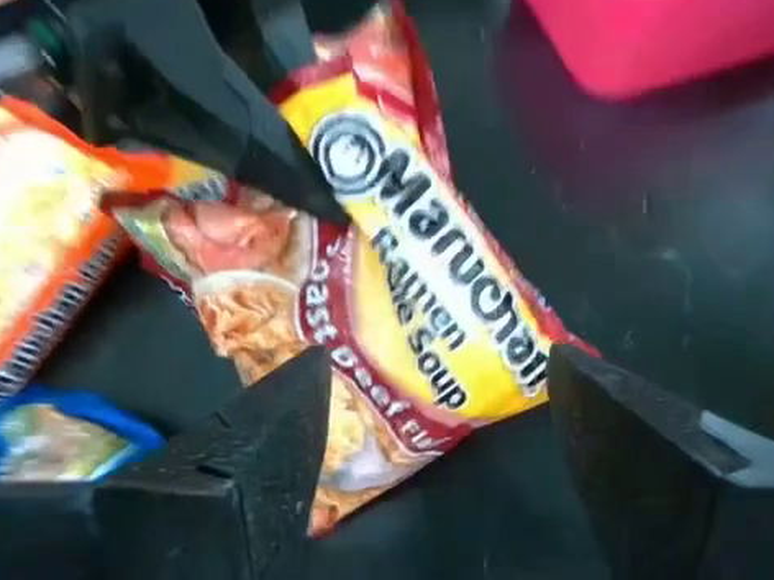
Q1. Would it be false to say the blue packet at <61, 438> is to the left of the red-maroon Maruchan packet at <399, 290> from the camera's view?
A1. no

Q2. When swapping the red-maroon Maruchan packet at <399, 290> and the blue packet at <61, 438>, which object travels toward the right of the frame: the blue packet at <61, 438> or the red-maroon Maruchan packet at <399, 290>?
A2. the blue packet

Q3. If you pan a magnifier downward starting at the photo's top edge, which of the red-maroon Maruchan packet at <399, 290> or the blue packet at <61, 438> does it pass over first?
A3. the red-maroon Maruchan packet

